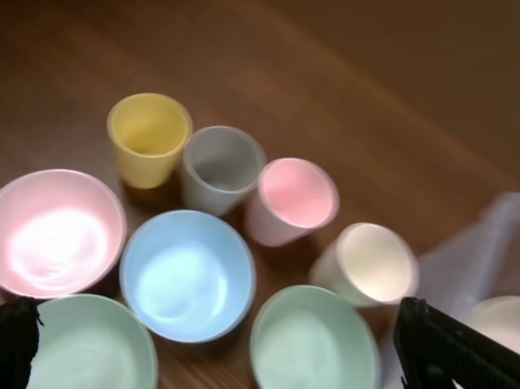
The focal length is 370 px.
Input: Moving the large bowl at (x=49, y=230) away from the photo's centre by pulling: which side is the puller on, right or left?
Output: Left
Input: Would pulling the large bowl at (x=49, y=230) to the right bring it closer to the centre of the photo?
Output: Yes
